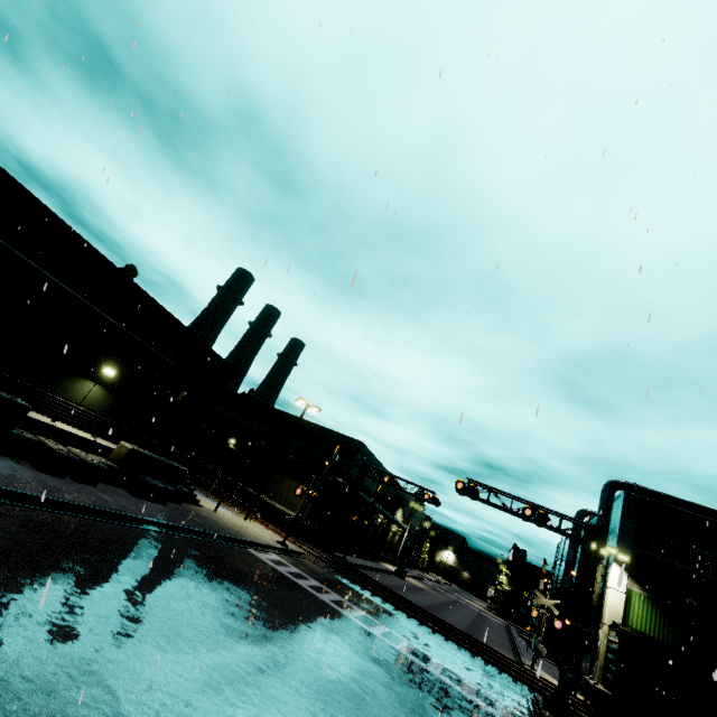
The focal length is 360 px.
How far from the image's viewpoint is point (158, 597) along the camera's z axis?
906cm

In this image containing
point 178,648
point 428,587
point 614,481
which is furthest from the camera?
point 428,587

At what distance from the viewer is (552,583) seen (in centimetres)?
5581

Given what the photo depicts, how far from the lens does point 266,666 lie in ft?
27.7

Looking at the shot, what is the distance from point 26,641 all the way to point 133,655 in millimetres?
1731

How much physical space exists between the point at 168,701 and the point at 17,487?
8594 mm

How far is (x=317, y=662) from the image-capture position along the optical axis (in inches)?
394

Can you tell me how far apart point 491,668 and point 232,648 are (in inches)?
732

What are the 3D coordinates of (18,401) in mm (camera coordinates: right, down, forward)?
(-12337, 1565, 13008)

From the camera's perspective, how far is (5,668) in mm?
4918

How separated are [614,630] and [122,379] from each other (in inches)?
1313

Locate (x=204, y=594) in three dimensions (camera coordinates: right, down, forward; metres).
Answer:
(-4.59, 7.03, 10.69)

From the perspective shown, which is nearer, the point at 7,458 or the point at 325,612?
the point at 7,458

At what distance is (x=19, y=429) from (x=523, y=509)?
25078 millimetres

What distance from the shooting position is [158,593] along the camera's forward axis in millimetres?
9297

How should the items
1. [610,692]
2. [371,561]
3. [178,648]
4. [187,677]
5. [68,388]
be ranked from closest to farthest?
1. [187,677]
2. [178,648]
3. [68,388]
4. [610,692]
5. [371,561]

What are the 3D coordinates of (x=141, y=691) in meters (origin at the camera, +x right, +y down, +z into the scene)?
(-3.47, 5.33, 5.74)

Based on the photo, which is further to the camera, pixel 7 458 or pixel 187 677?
pixel 7 458

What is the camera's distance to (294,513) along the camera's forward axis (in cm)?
3244

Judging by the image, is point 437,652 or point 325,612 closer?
point 325,612

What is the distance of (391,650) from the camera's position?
14594 mm

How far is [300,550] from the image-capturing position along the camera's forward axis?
25875 mm

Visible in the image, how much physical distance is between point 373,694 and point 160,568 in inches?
280
